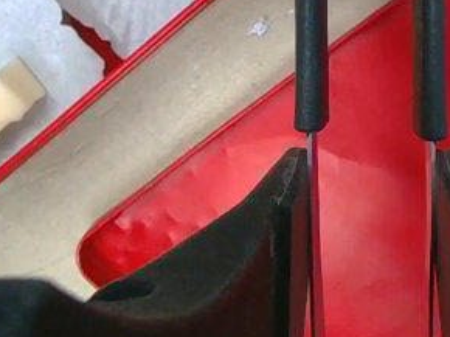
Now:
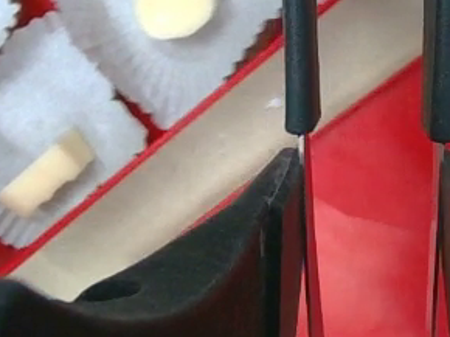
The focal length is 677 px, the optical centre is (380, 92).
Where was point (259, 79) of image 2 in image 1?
[239, 0]
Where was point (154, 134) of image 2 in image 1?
[113, 64]
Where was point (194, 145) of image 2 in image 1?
[162, 78]
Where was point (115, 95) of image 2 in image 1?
[65, 19]
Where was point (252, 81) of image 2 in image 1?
[230, 1]
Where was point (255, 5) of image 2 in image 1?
out of view
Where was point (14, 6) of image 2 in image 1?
out of view
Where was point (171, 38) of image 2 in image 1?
out of view
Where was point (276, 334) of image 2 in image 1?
on the gripper
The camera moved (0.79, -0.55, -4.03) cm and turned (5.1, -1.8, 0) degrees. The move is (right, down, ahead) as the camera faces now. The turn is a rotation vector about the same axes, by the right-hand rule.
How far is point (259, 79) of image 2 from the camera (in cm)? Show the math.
Same point in image 1: (239, 0)
Lens distortion: small
Corrected for the turn = (239, 0) rotated by (-5.1, 1.8, 0) degrees = (262, 61)
Parallax in y = 61 - 79 = -18 px
Pixels from centre = 61 - 92 = -31 px
Depth = (focal length * move down - pixels from centre * move ahead) / parallax = (677 * (-0.55) - (-31) * (-4.03)) / (-18) = (-372.35 - 124.93) / (-18) = -497.28 / (-18) = 27.6 cm
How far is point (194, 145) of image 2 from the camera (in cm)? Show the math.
Same point in image 1: (162, 78)
Lens distortion: small
Corrected for the turn = (162, 78) rotated by (-5.1, 1.8, 0) degrees = (185, 138)
Parallax in x = 185 - 194 = -9 px, too small to triangulate
Depth: about 28.4 cm
